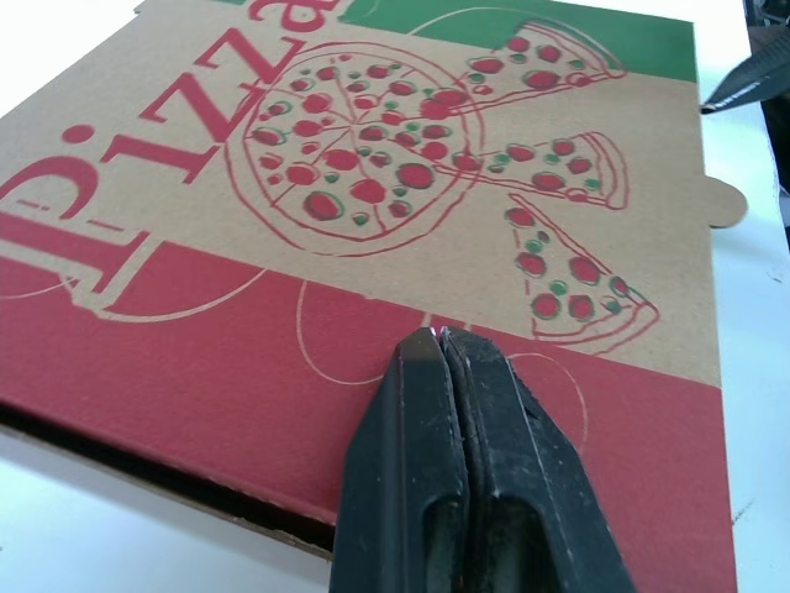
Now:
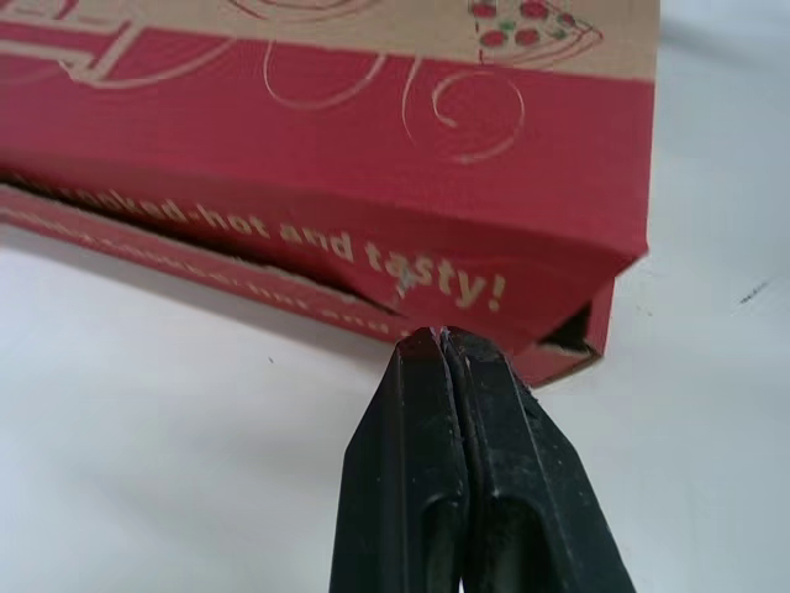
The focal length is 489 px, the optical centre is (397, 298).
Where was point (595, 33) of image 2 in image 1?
[651, 310]
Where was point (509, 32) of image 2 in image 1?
[561, 298]
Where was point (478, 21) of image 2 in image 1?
[527, 278]
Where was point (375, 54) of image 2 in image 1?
[421, 314]
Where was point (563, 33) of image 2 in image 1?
[618, 306]
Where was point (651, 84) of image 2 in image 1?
[717, 391]
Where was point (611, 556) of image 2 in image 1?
on the gripper
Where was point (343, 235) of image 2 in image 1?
hidden
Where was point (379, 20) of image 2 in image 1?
[422, 265]
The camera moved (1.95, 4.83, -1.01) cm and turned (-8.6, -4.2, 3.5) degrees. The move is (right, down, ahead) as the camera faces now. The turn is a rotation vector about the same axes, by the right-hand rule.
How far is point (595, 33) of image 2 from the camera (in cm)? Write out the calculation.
In image 1: (651, 310)
Lens distortion: small
With the camera's turn undone = (651, 310) rotated by (8.6, 4.2, -3.5) degrees = (699, 218)
Disparity in y = 218 − 33 = 185 px
Pixels from centre = 218 − 298 = -80 px
Depth = (focal length × move down − pixels from centre × move ahead) ÷ disparity = (489 × 4.83 − (-80) × (-1.01)) ÷ 185 = (2361.87 − 80.8) ÷ 185 = 2281.07 ÷ 185 = 12.3 cm
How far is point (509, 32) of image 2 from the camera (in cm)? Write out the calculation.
In image 1: (561, 298)
Lens distortion: small
With the camera's turn undone = (561, 298) rotated by (8.6, 4.2, -3.5) degrees = (602, 211)
Disparity in y = 211 − 32 = 179 px
Pixels from centre = 211 − 298 = -87 px
Depth = (focal length × move down − pixels from centre × move ahead) ÷ disparity = (489 × 4.83 − (-87) × (-1.01)) ÷ 179 = (2361.87 − 87.87) ÷ 179 = 2274 ÷ 179 = 12.7 cm
